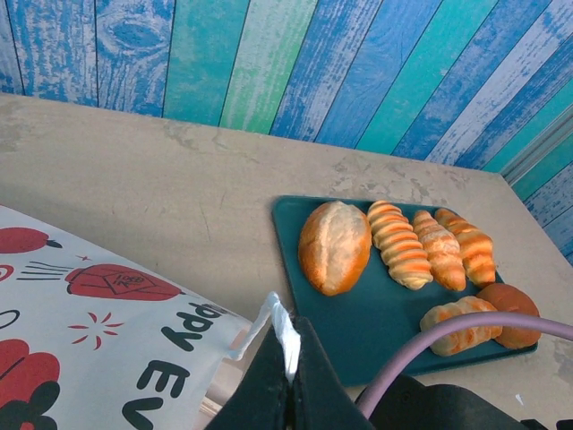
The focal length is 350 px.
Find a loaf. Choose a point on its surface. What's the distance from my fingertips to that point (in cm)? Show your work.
Where the fingertips would meet: pixel (290, 336), depth ≈ 9.5 cm
Loaf: pixel (335, 246), depth ≈ 43.0 cm
Ahead = object depth - fingertip depth = 43.0 - 9.5 = 33.5 cm
Right of the fingertips ≈ 5.7 cm
Down from the fingertips ≈ 0.5 cm
Distance = √(ahead² + right² + down²) = √(33.5² + 5.7² + 0.5²) = 34.0 cm
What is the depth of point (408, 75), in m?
0.622
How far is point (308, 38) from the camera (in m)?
0.532
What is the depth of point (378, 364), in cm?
40.7
